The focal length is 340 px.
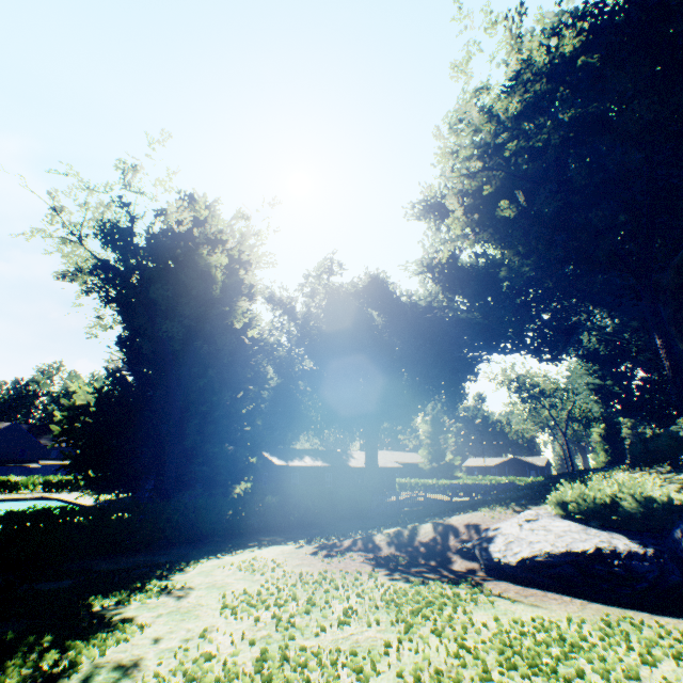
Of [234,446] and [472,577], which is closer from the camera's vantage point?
[472,577]

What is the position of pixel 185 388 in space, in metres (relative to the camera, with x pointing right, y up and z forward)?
(-10.29, -3.12, 22.47)

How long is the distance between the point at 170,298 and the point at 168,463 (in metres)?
9.79

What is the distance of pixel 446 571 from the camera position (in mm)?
8688

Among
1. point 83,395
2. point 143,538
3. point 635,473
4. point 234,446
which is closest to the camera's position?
point 635,473

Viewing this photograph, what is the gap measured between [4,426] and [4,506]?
1895 inches

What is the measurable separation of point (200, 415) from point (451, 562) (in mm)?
17780

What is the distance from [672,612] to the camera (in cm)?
636

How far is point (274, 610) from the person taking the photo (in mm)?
6055

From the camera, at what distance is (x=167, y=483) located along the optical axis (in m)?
18.8

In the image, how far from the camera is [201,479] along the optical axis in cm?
2238

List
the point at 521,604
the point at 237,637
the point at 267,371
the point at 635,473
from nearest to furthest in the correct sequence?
1. the point at 237,637
2. the point at 521,604
3. the point at 635,473
4. the point at 267,371

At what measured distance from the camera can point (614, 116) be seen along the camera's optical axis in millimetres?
18109

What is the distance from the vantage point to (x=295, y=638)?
5.14m

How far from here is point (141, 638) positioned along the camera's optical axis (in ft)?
16.7

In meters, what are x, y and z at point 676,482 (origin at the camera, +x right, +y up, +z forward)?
(9.57, -4.05, 9.77)

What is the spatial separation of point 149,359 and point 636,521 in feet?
79.4

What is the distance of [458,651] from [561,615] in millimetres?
2798

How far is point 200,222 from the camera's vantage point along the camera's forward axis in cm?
2616

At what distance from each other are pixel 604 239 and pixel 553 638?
20661 millimetres

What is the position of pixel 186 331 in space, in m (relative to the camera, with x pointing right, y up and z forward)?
(-10.17, 0.66, 22.38)

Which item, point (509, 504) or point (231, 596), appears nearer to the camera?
point (231, 596)
